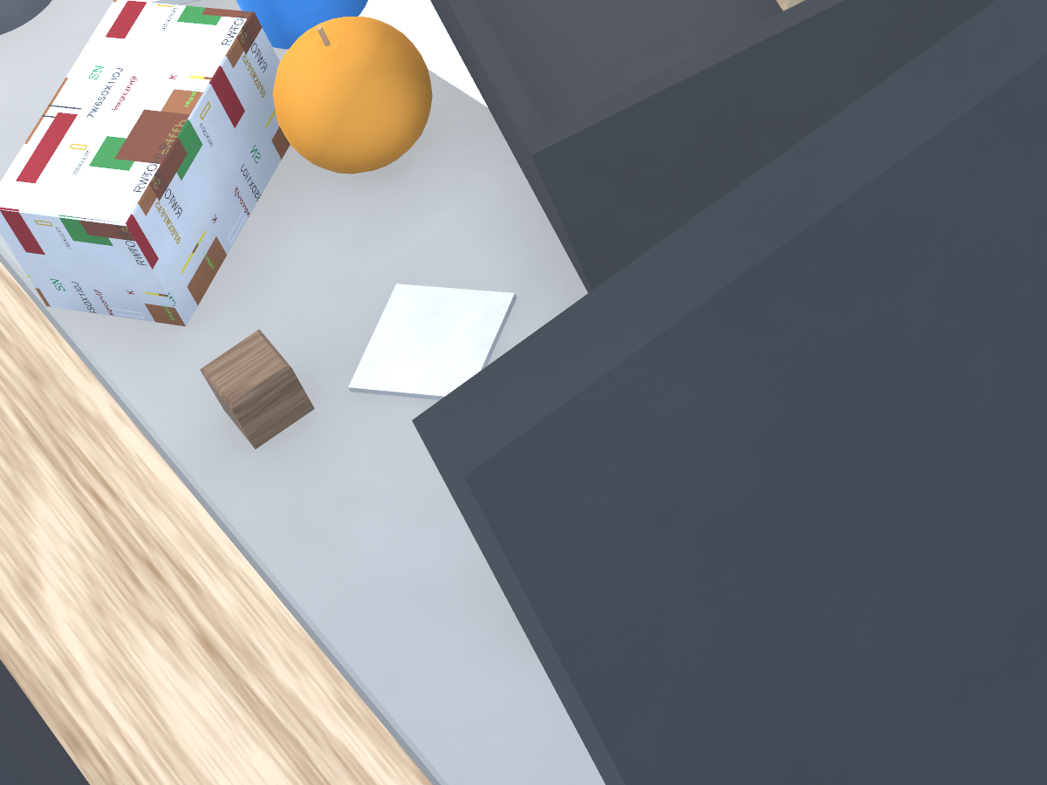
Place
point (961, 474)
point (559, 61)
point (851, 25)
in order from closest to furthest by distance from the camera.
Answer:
1. point (961, 474)
2. point (851, 25)
3. point (559, 61)

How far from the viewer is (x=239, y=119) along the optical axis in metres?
1.490

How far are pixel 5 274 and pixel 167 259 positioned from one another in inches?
54.12

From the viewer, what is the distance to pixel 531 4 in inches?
60.39

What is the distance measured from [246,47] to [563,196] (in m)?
0.227

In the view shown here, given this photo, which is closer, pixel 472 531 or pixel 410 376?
pixel 472 531

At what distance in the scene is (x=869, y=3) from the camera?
4.289ft

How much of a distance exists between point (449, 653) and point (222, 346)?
21.2cm

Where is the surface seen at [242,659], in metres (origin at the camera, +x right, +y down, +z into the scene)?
(-0.201, 0.191, 2.465)

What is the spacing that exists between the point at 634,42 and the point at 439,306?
0.157 m

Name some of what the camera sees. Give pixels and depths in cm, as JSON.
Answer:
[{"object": "box", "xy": [146, 162], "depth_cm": 144.8}]

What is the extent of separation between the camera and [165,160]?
144.6 centimetres

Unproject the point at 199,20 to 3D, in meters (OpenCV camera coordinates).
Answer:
(-0.141, -0.162, 1.496)

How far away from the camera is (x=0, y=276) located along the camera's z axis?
280.4cm

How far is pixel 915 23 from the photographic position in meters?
1.322

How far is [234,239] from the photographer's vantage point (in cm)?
149.9

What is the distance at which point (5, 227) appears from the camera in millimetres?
1469

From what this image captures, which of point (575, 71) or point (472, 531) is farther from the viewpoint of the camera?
point (575, 71)
